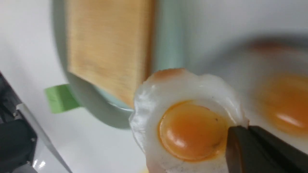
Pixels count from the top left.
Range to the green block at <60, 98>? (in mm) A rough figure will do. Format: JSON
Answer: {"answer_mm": 277}
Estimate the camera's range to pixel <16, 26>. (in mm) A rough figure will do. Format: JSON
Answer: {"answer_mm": 383}
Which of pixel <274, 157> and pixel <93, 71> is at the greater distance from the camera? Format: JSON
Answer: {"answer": "pixel <93, 71>"}
